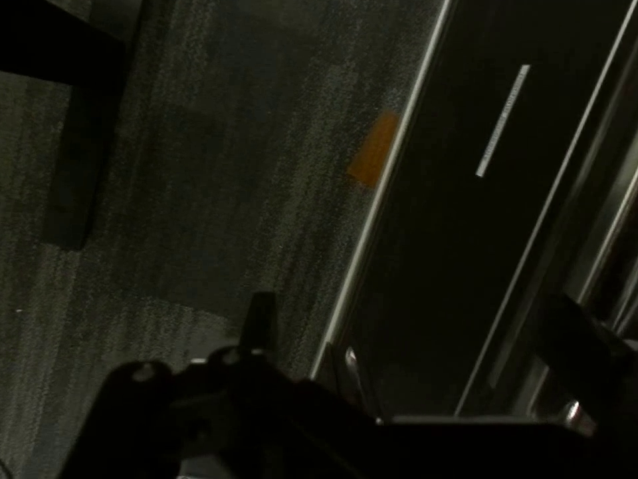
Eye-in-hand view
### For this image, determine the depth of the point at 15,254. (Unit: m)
0.853

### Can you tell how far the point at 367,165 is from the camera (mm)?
861

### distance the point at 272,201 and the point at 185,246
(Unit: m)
0.178

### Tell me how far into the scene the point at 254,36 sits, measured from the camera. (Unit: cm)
79.2

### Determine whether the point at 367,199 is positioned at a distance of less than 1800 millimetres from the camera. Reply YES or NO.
YES.

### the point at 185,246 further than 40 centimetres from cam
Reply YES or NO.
YES.

